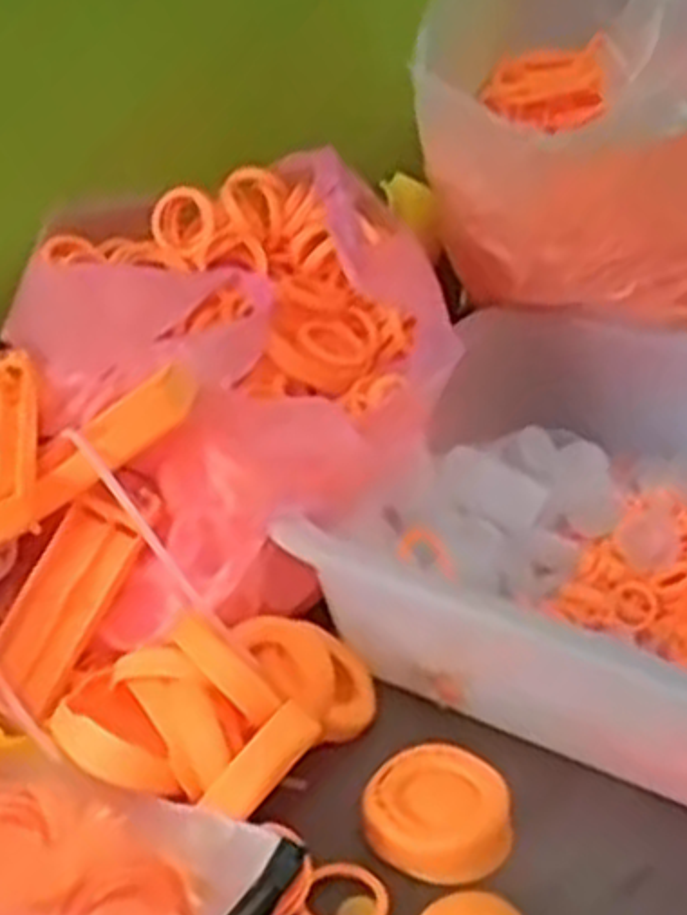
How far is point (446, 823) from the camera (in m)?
0.513
